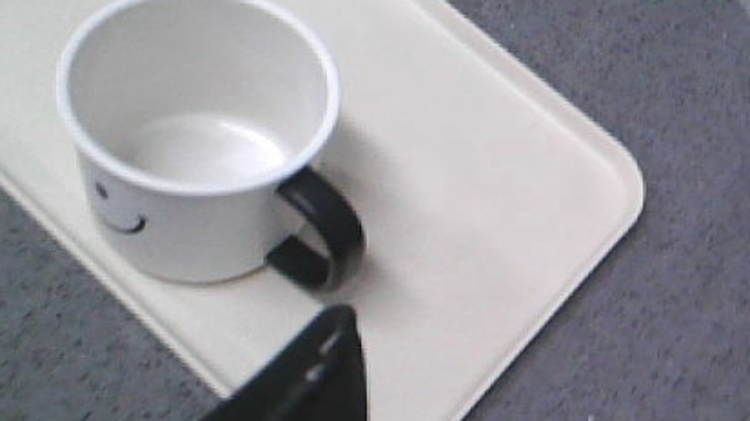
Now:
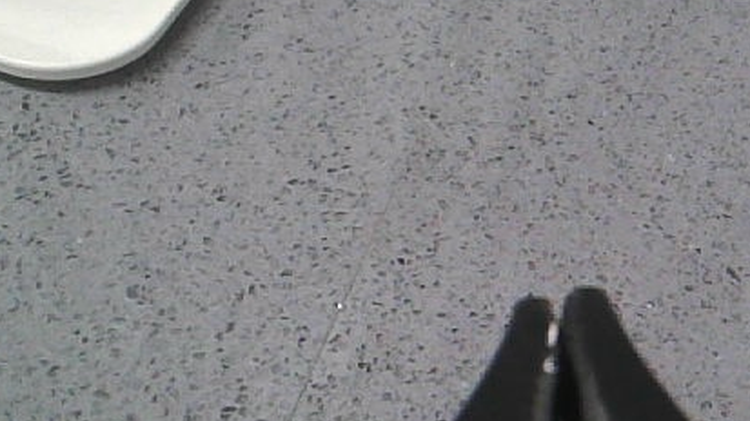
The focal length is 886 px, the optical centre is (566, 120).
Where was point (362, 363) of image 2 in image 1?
out of view
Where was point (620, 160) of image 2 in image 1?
out of view
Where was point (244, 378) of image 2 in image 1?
out of view
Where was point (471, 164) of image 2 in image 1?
out of view
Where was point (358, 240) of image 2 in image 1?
out of view
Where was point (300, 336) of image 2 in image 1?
out of view
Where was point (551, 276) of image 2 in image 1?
out of view
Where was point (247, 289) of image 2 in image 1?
out of view
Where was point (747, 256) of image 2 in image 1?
out of view
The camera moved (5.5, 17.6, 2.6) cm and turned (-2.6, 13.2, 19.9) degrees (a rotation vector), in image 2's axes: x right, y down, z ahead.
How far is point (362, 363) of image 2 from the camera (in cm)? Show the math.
Same point in image 1: out of view, so can't triangulate
Depth by eye ≈ 26.1 cm
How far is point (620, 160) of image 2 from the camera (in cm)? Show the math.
Same point in image 1: out of view, so can't triangulate
Depth by eye ≈ 33.6 cm
